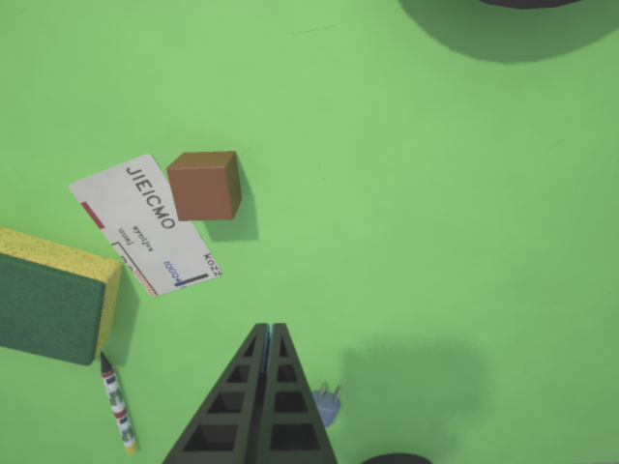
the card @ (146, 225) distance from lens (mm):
200
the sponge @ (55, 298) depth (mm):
192
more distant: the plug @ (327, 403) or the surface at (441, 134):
plug @ (327, 403)
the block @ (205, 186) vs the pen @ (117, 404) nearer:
block
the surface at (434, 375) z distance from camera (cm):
27
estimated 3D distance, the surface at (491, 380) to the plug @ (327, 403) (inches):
5
